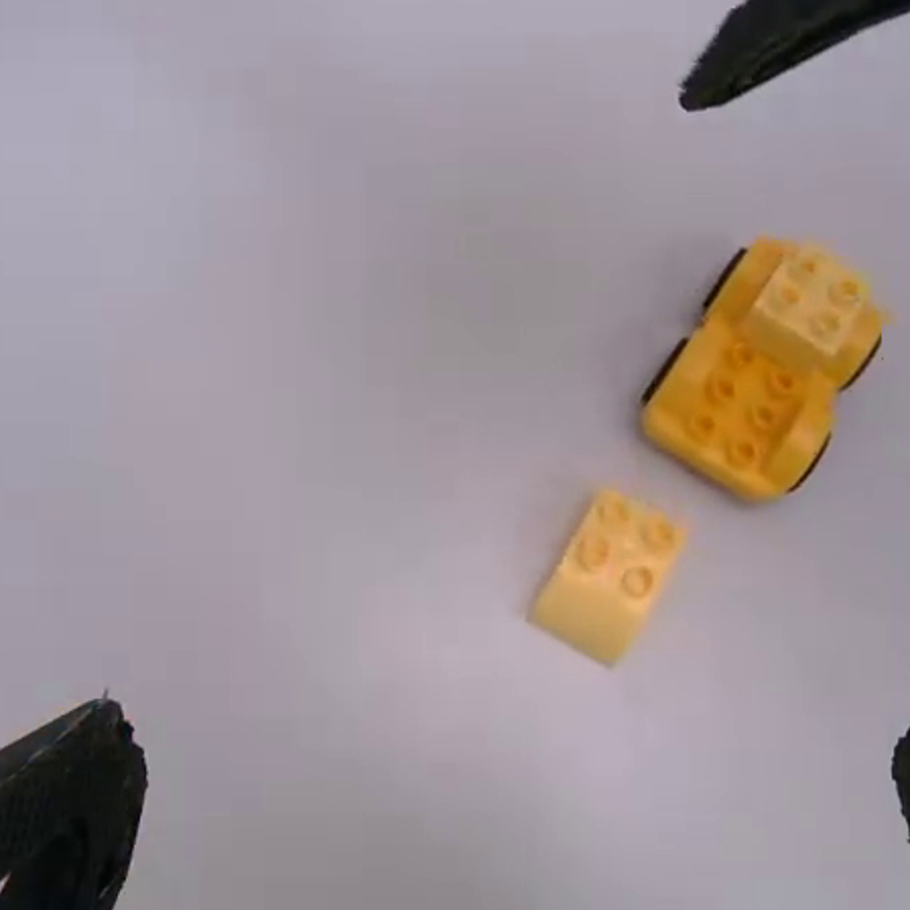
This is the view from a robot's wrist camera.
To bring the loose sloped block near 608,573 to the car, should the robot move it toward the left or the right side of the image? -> right
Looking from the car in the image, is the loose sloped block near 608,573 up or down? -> down
